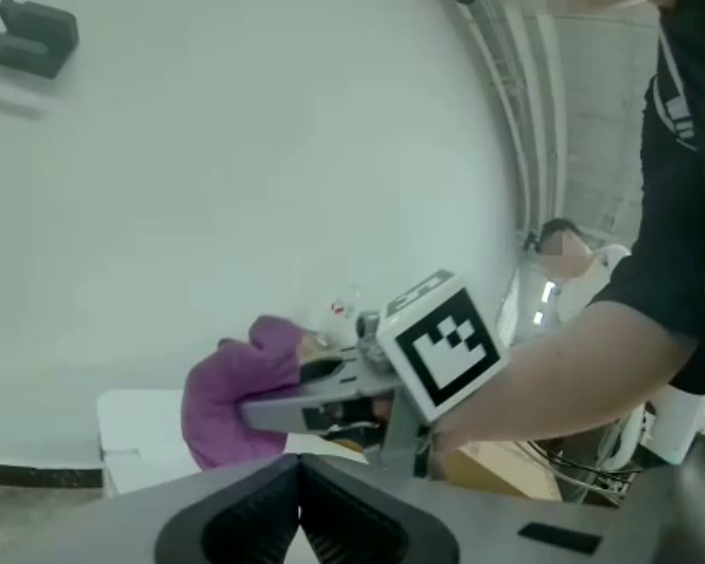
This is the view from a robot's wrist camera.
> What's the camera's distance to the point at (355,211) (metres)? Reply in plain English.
The point at (355,211) appears at a camera distance of 0.885 metres.
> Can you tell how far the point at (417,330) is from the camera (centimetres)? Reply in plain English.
The point at (417,330) lies at roughly 14.0 centimetres from the camera.
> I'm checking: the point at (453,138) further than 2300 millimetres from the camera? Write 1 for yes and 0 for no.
0
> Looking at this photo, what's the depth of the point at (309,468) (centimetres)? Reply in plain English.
The camera sees the point at (309,468) at a depth of 8.0 centimetres.
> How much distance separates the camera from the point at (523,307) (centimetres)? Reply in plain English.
The point at (523,307) sits 458.3 centimetres from the camera.
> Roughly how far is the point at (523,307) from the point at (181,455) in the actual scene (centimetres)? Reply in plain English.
From the point at (523,307) to the point at (181,455) it is 559.8 centimetres.
